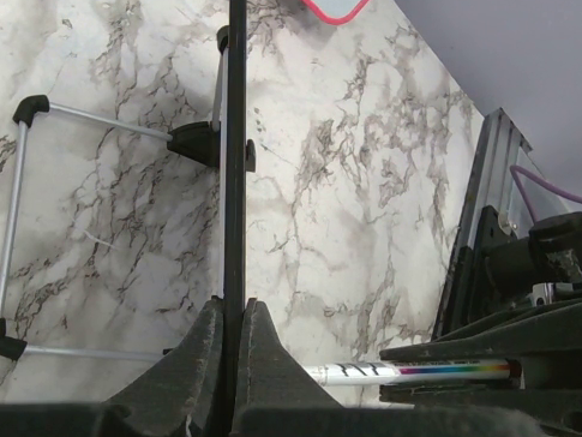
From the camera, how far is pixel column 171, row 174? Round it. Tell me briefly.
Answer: Looks like 0.37m.
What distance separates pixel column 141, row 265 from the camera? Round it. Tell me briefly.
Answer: Approximately 0.33m.
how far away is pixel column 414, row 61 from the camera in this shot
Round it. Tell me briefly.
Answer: 0.70m from the camera.
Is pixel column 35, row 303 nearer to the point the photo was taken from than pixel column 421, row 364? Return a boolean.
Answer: False
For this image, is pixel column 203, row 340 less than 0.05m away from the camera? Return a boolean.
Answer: False
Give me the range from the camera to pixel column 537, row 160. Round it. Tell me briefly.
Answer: It's about 0.86m away.
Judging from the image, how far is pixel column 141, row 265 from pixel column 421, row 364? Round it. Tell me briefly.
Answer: I'd say 0.19m.
